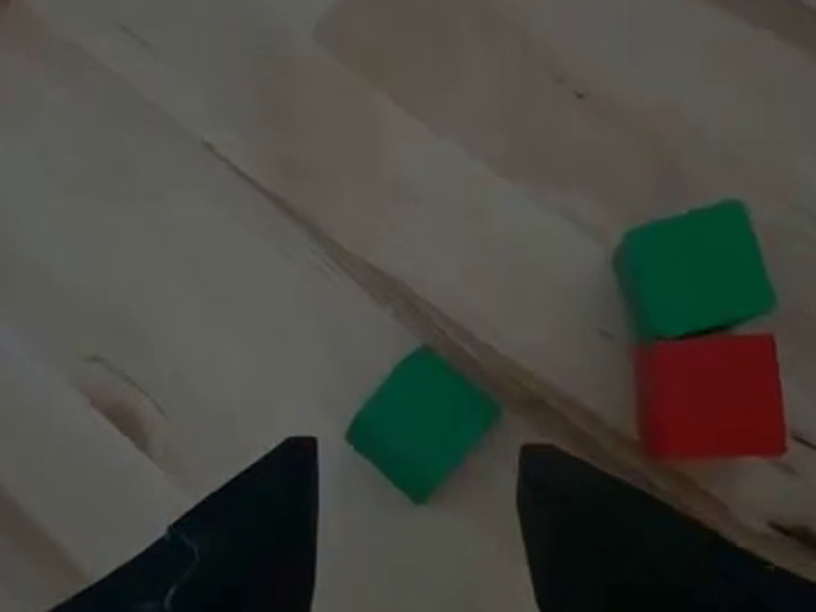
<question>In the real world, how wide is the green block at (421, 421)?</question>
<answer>About 32 mm.</answer>
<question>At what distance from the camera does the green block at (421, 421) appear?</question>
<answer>About 212 mm.</answer>
